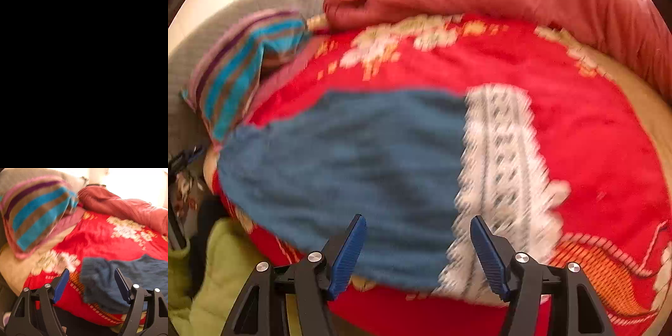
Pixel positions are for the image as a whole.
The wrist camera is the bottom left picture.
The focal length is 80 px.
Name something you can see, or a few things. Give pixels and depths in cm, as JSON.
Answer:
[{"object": "red floral blanket", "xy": [98, 240], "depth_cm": 35.5}, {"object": "striped pillow", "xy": [33, 217], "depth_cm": 25.7}, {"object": "blue pants", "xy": [136, 278], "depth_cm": 19.8}]

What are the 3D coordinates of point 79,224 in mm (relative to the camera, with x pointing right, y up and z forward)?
(-34, 175, 483)

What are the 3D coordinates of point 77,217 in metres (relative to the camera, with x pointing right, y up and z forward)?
(-0.050, 0.256, 0.543)

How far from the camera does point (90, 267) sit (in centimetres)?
17.7

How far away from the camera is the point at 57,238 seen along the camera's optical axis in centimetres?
36.9

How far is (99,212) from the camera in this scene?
2.197 feet

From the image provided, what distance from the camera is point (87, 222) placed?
501mm

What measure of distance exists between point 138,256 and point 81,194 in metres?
0.77

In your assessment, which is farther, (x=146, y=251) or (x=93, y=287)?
(x=146, y=251)

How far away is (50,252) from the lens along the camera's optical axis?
28.0cm

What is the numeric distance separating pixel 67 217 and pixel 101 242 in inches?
11.56

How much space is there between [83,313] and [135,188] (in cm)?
350.4

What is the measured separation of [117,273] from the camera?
0.09 m

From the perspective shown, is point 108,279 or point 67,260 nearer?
point 108,279

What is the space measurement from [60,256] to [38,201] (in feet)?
0.88

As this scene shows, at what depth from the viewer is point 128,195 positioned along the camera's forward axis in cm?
195.1

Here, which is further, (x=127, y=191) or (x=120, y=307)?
(x=127, y=191)

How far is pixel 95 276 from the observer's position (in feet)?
0.52
